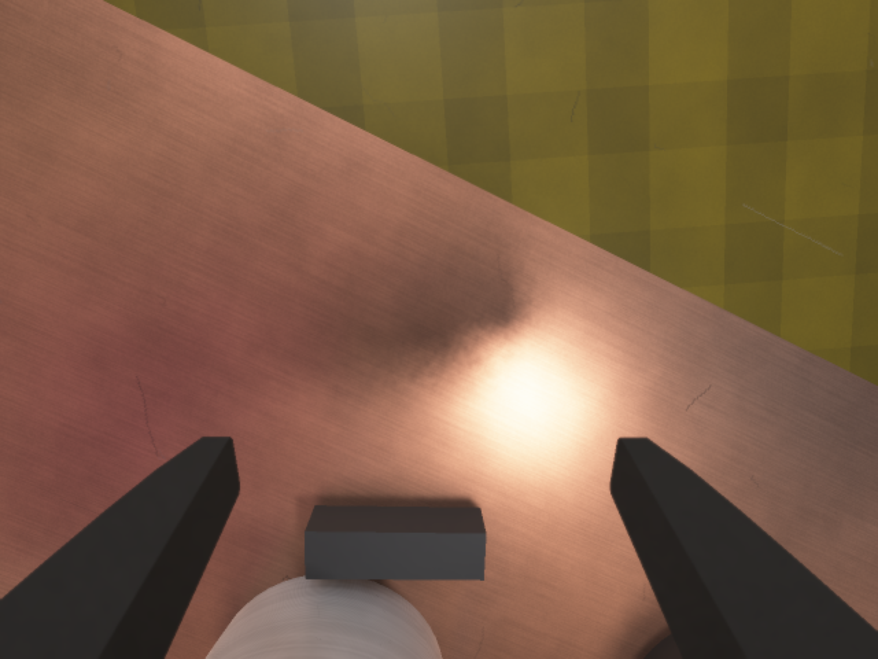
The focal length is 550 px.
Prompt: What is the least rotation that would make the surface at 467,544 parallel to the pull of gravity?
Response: 90 degrees.

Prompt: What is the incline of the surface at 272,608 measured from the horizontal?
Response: 84 degrees.

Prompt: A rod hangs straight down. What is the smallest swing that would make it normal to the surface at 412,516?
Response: 90 degrees.

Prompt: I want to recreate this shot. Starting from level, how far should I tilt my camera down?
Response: 80 degrees.

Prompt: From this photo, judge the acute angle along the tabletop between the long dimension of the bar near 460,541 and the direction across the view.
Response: 2 degrees.

